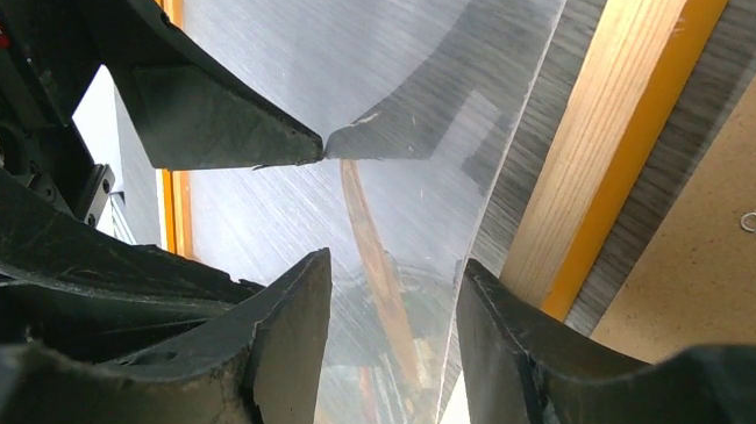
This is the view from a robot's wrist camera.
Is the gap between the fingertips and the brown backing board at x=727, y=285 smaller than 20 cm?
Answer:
yes
